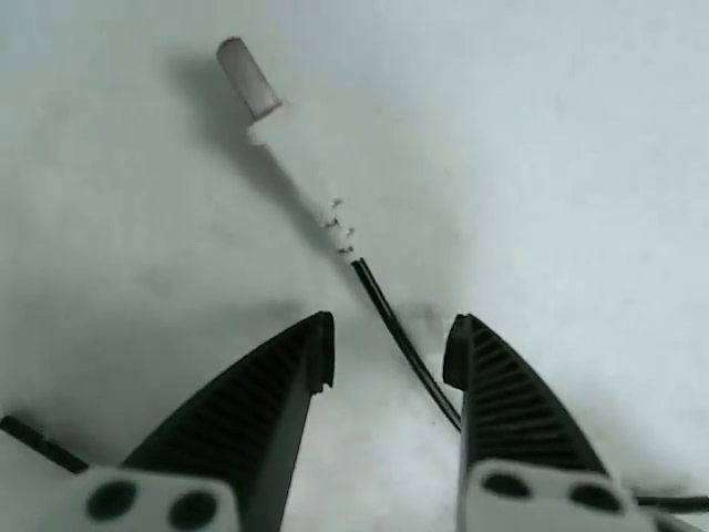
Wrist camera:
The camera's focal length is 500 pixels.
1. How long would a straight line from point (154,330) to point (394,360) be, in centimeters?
The distance of point (154,330) from point (394,360) is about 6.3 cm.
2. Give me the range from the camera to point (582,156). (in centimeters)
Point (582,156) is at a depth of 13.0 cm.
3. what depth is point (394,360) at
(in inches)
Point (394,360) lies at roughly 5.3 in from the camera.
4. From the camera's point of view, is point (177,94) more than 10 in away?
nope
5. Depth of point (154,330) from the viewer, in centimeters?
The range from the camera to point (154,330) is 13.0 cm.
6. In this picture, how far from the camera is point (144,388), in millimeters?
Relative to the camera, point (144,388) sits at a depth of 131 mm.
